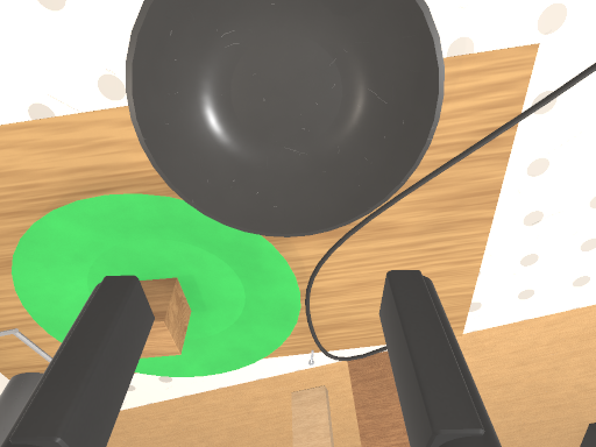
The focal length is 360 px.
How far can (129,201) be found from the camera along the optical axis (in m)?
0.258

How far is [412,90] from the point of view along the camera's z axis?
0.674ft

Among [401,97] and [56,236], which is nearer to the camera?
[401,97]

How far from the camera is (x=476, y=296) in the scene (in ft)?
1.204

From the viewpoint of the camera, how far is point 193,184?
231 millimetres

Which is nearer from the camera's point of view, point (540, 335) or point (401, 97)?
point (401, 97)

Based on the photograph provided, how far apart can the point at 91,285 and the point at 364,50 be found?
11.93 inches

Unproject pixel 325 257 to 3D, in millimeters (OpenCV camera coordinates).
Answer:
(24, 31, 317)

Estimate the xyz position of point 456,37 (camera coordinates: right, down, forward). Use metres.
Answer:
(0.096, -0.112, 0.215)

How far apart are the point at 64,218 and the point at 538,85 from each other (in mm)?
345

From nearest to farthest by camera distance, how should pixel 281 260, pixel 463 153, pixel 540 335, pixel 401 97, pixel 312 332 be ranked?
pixel 401 97 < pixel 463 153 < pixel 281 260 < pixel 312 332 < pixel 540 335

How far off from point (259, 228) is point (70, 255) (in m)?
0.171

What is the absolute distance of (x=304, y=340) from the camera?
15.81 inches

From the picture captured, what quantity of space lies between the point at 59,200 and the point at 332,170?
0.210 metres

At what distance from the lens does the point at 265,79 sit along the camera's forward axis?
0.221 metres

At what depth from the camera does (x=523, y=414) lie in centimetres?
213.1

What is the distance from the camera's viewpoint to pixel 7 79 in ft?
0.716
